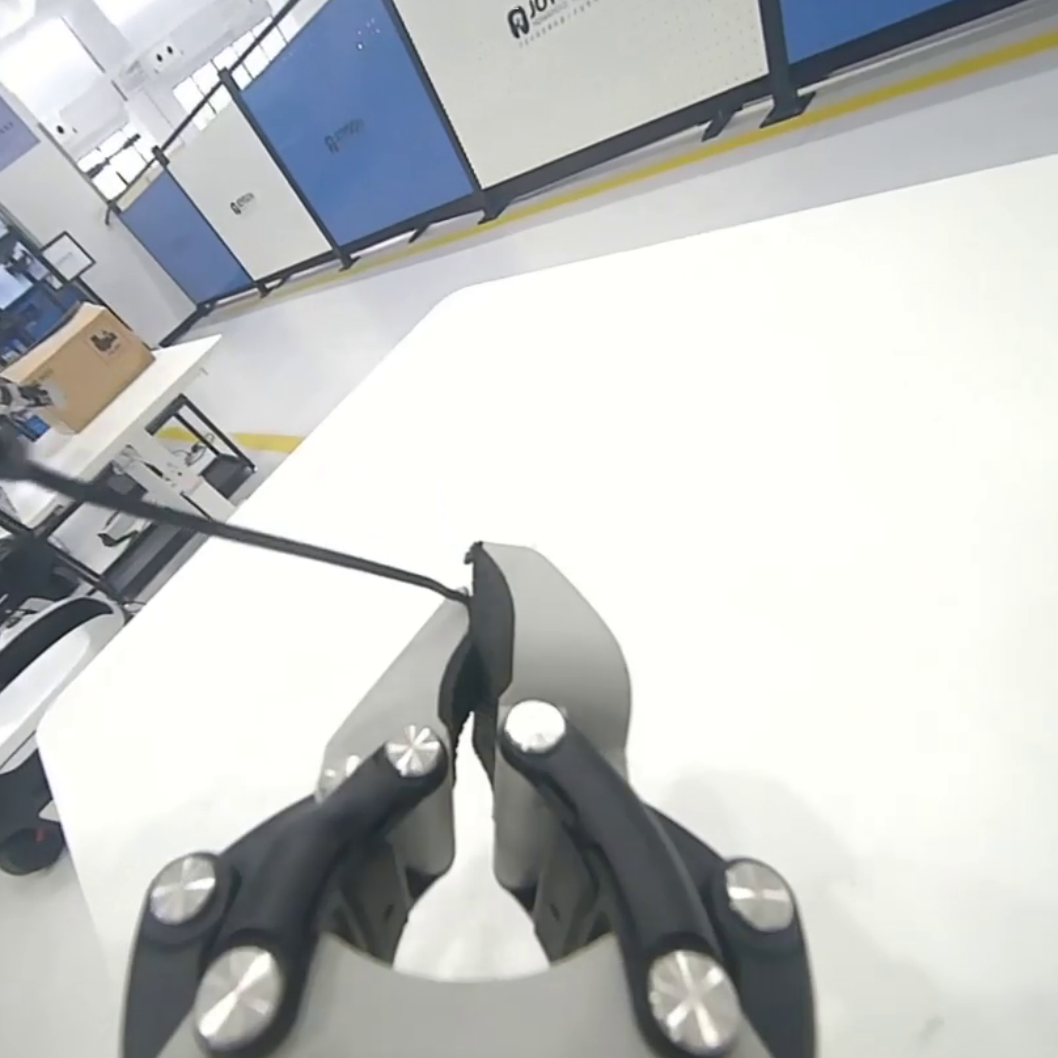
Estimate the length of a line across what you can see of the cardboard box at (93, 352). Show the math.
Actual size ≈ 27.7 cm
Edge pixels: (49, 394), (124, 324)
Size in pixels = √((124 - 49)² + (394 - 324)²) = 103 px
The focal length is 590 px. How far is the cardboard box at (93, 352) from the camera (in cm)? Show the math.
Depth = focal length · actual size / size in pixels = 590 · 27.7 / 103 = 158.7 cm
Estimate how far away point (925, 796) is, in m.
0.167
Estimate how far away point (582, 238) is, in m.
2.129
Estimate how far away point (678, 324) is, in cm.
36.6
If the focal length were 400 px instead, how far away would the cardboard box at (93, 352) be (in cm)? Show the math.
Depth = focal length · actual size / size in pixels = 400 · 27.7 / 103 = 107.6 cm
